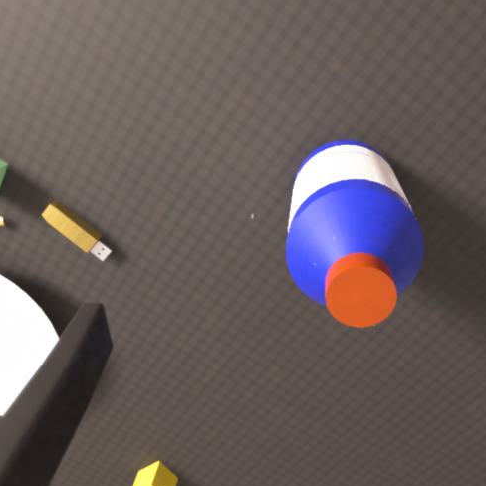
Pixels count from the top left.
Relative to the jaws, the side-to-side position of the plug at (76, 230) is 15.2 cm left.
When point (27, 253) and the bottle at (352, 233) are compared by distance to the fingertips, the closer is the bottle at (352, 233).
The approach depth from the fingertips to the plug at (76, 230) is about 20.8 cm.
